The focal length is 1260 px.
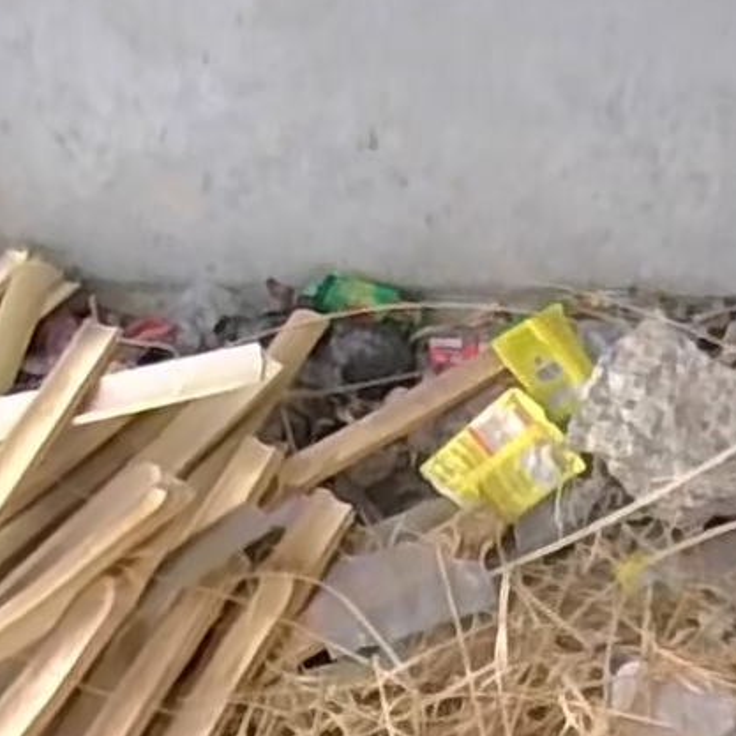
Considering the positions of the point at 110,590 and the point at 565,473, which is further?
the point at 565,473

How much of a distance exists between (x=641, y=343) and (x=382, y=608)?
0.33 m

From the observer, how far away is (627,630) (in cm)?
96.3

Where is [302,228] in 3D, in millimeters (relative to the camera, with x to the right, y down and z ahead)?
(-62, -133, 1216)

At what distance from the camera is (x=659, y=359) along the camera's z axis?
43.41 inches

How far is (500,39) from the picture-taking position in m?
1.07

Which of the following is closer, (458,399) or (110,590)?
(110,590)

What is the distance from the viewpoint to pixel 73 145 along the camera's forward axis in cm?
117.2

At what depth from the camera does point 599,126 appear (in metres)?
1.11

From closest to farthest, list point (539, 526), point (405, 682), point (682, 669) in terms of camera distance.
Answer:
point (682, 669)
point (405, 682)
point (539, 526)

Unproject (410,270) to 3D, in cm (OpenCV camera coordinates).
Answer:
(4.2, -9.4, 123.2)

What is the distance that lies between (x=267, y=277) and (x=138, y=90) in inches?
8.55

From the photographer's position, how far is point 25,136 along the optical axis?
116.7 cm

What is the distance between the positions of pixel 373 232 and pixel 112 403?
325mm

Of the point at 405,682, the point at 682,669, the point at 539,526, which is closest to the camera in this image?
the point at 682,669

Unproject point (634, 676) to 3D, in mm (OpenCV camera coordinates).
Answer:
(190, 220, 884)

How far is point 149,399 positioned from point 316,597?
0.21m

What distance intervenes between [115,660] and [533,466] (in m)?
0.40

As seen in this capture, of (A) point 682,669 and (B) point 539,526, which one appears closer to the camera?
(A) point 682,669

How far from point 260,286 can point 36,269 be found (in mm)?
222

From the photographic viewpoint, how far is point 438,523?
1.09 m

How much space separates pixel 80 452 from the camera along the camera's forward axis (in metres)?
1.02

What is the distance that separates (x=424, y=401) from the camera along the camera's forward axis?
1.16 m
